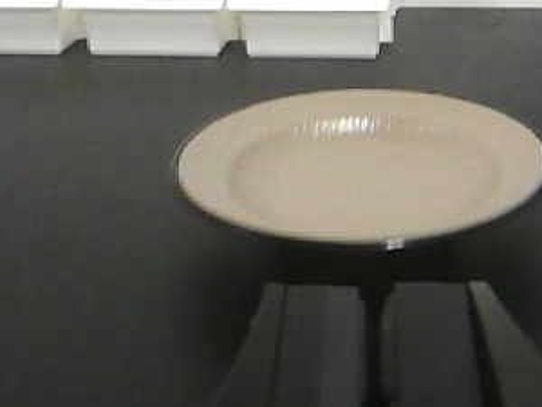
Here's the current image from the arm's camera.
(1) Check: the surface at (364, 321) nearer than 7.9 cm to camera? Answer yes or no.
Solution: no
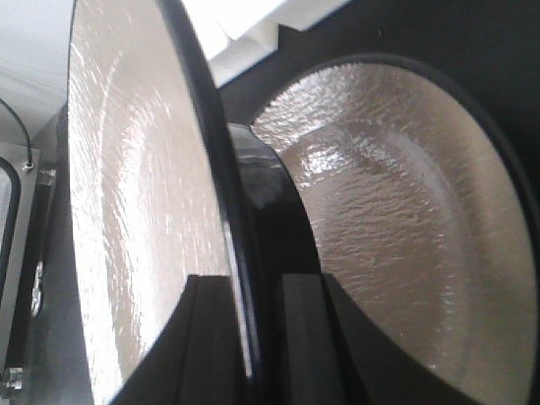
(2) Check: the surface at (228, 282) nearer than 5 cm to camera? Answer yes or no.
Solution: no
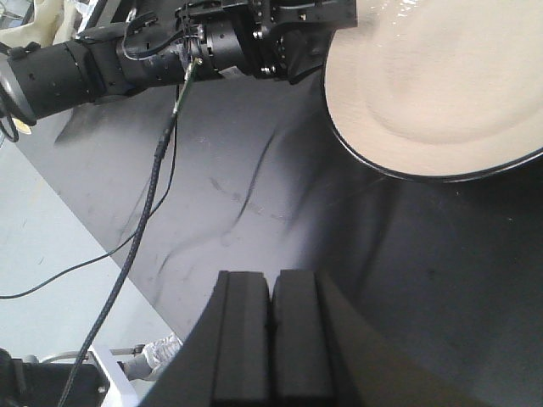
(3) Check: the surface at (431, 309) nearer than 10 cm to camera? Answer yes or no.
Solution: no
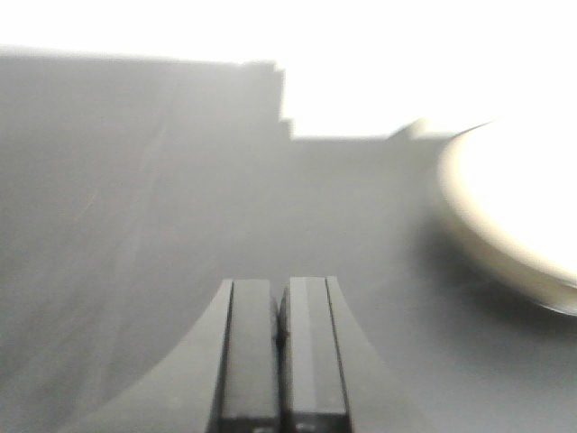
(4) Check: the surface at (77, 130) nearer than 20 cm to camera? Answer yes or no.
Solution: no
